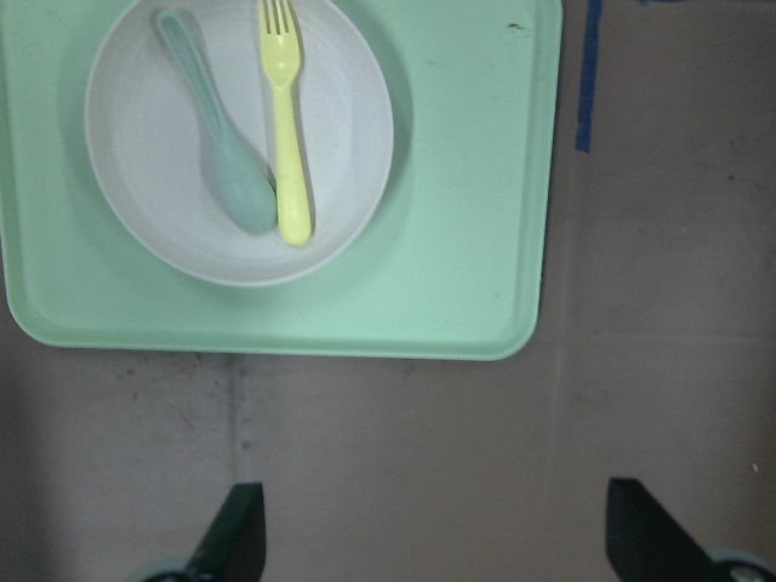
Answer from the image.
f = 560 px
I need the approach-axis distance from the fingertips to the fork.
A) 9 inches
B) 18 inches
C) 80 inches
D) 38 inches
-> A
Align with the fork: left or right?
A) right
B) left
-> B
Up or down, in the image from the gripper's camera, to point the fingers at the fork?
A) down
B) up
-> B
